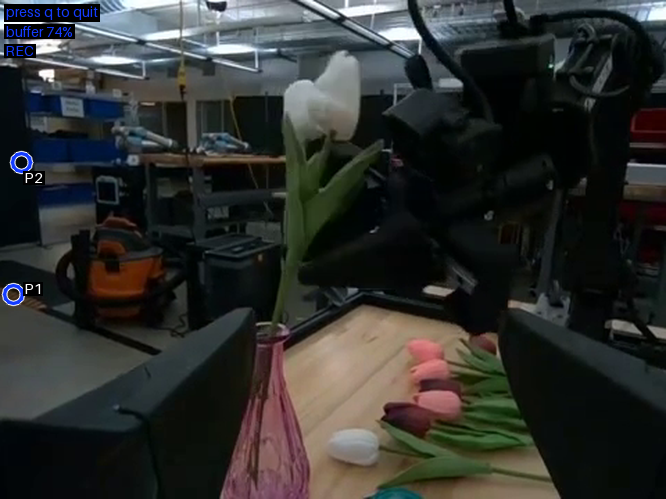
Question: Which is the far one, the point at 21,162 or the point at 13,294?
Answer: the point at 21,162

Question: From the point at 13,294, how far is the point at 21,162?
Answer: 184 centimeters

